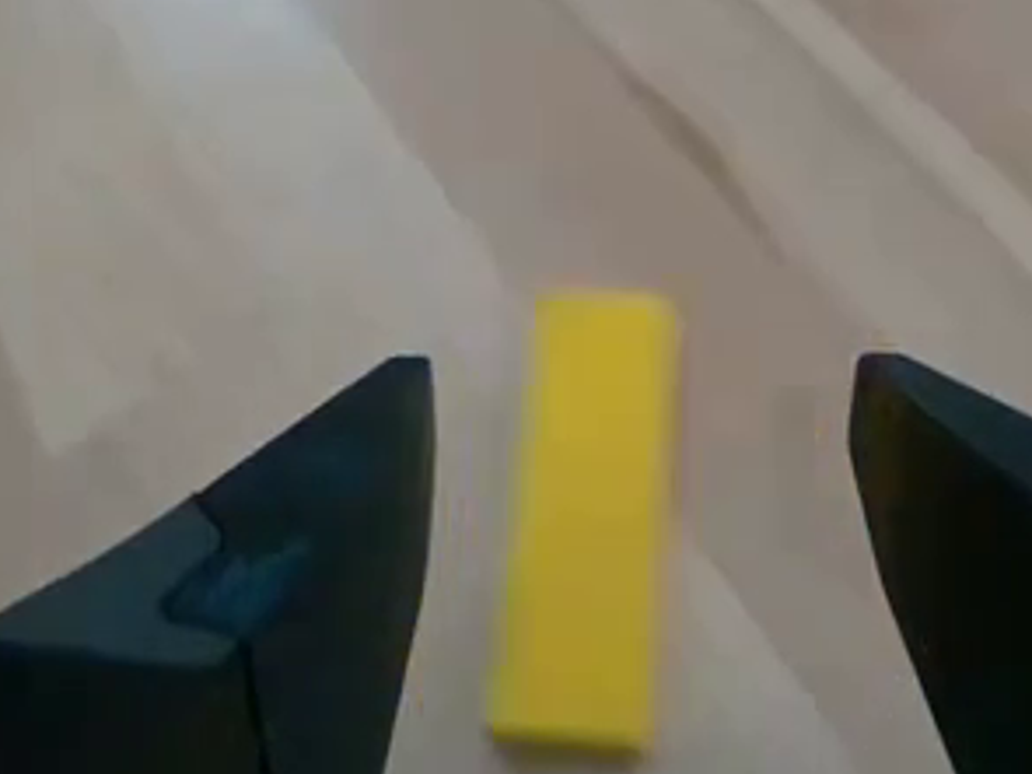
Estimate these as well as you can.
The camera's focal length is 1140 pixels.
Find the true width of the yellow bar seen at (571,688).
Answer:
2.5 centimetres
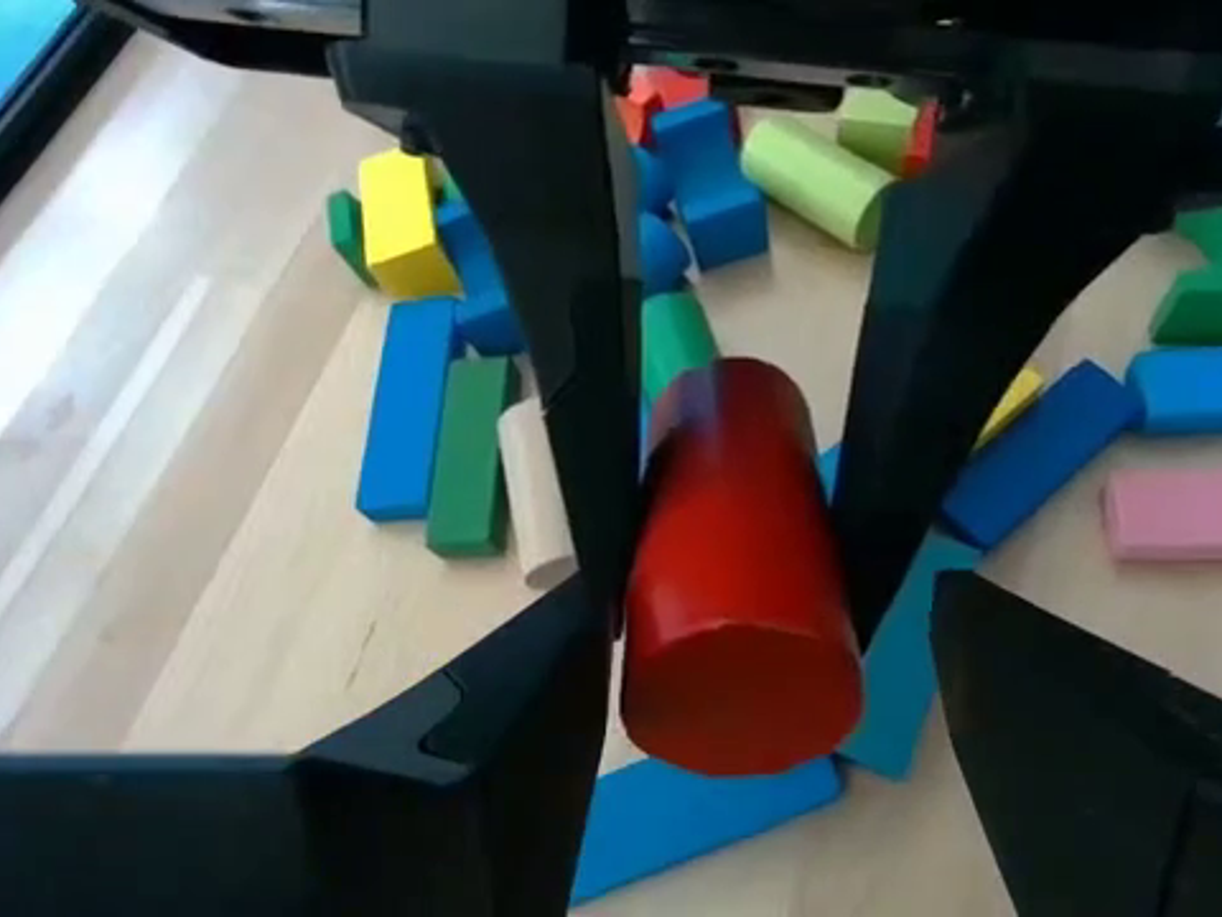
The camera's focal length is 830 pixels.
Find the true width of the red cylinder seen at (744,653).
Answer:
2.6 centimetres
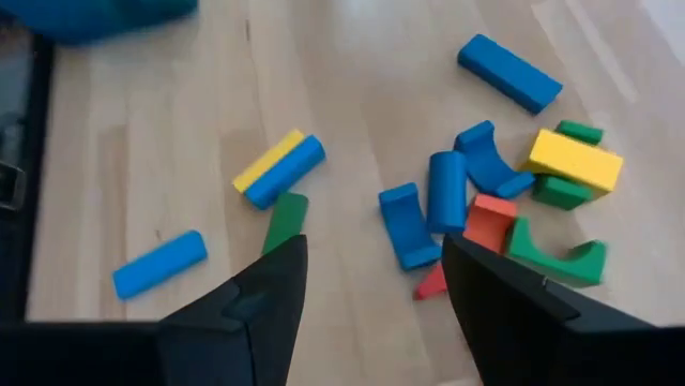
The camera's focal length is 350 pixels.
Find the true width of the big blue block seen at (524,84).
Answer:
3.2 centimetres
